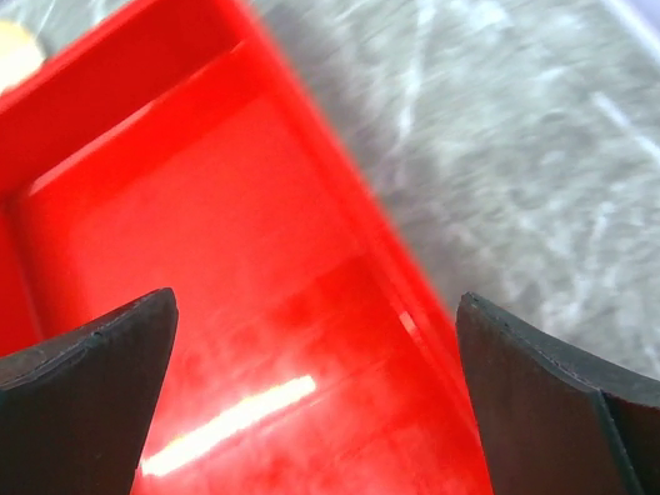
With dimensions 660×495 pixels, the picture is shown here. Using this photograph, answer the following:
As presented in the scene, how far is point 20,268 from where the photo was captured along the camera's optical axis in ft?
1.332

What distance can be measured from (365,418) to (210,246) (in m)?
0.165

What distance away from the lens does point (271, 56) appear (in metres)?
0.320

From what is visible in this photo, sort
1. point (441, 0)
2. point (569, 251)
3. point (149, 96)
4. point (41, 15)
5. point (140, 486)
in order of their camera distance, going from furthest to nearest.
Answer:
1. point (41, 15)
2. point (149, 96)
3. point (441, 0)
4. point (140, 486)
5. point (569, 251)

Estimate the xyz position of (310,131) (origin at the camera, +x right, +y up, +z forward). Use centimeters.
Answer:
(-1.2, 7.1, 30.3)

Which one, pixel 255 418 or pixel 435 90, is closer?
pixel 255 418

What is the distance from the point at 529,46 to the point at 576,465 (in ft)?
1.114

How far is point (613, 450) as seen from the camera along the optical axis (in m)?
0.066

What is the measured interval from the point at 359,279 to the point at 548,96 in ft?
0.591

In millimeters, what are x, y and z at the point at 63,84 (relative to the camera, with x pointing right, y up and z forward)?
(-198, 121, 360)

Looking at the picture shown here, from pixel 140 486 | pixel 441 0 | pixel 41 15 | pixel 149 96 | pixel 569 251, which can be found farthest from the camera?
pixel 41 15

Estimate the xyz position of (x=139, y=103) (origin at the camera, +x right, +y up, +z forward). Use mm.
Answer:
(-159, 120, 406)

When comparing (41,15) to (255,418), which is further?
(41,15)

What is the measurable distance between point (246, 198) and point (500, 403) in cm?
28.6

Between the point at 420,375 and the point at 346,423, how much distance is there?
55mm

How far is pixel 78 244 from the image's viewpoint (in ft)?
1.305

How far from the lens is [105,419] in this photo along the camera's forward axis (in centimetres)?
10.7

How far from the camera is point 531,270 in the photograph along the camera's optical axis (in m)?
0.309

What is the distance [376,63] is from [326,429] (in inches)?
10.50

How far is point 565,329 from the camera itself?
0.968 feet

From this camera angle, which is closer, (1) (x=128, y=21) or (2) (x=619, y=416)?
(2) (x=619, y=416)

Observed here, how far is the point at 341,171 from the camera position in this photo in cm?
28.8

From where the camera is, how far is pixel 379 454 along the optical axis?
0.988 ft
